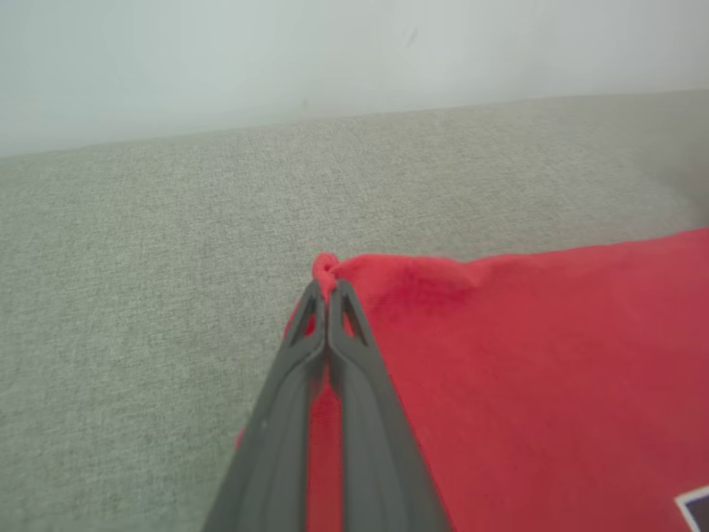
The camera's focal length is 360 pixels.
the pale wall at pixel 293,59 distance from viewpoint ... 36.4cm.
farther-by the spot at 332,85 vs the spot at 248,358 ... 26.7cm.
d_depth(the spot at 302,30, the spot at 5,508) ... 25.4cm.
